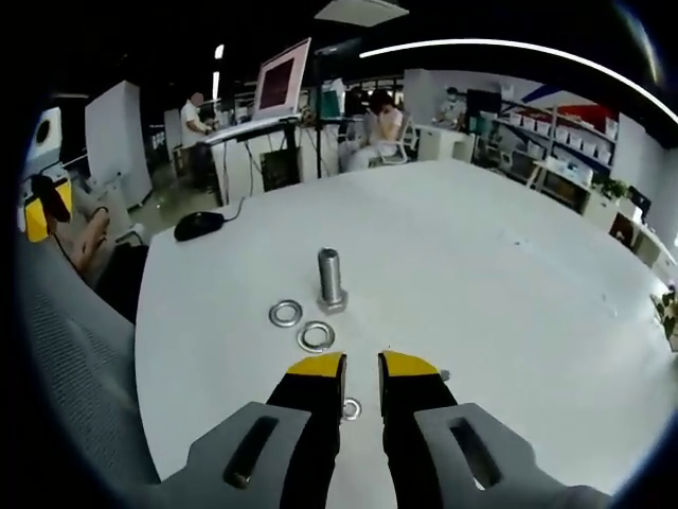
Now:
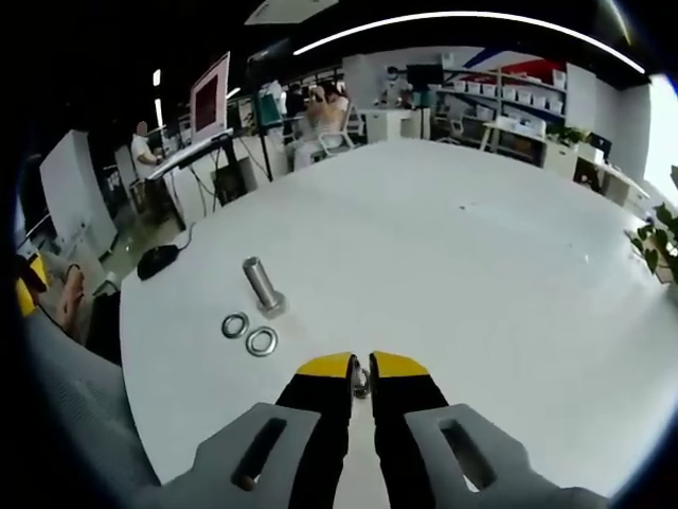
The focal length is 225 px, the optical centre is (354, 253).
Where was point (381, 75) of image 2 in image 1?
[441, 94]
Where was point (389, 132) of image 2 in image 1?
[441, 151]
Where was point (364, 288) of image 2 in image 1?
[427, 303]
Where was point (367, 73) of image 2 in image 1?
[426, 89]
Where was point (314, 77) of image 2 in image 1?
[374, 83]
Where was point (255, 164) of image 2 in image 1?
[306, 156]
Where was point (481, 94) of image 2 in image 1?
[534, 131]
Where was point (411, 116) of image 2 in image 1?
[464, 140]
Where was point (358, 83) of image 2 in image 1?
[416, 97]
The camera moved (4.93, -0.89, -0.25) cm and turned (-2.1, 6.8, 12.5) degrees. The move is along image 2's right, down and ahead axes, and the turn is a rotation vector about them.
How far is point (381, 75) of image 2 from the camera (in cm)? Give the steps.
Same point in image 1: (441, 94)
Lens distortion: too large to triangulate
Depth ≈ 434.7 cm
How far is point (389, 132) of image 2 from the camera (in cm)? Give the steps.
Same point in image 1: (441, 151)
Lens distortion: too large to triangulate
Depth ≈ 302.1 cm
